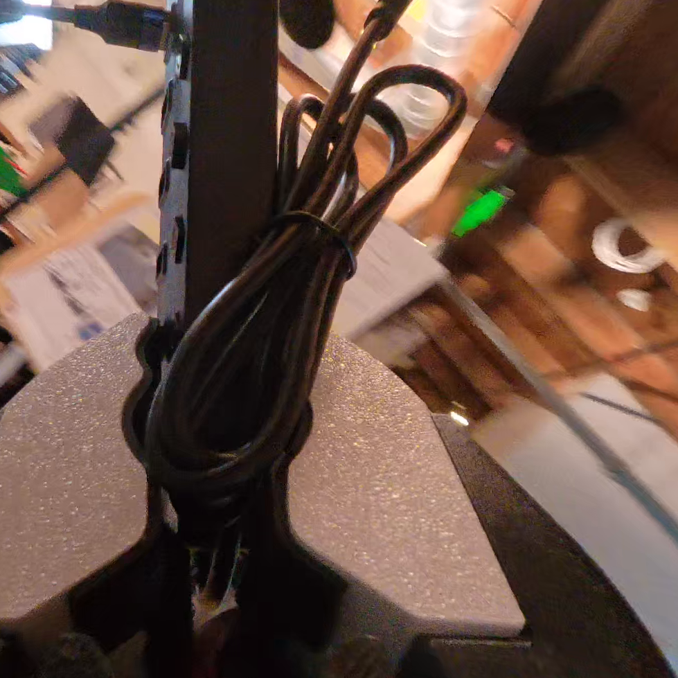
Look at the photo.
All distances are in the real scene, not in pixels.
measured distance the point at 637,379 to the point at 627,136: 179.8 cm
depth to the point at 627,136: 331.5 cm
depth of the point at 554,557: 7.8 cm
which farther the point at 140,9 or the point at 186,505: The point at 140,9
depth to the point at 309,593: 7.1 cm
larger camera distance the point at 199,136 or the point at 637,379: The point at 637,379
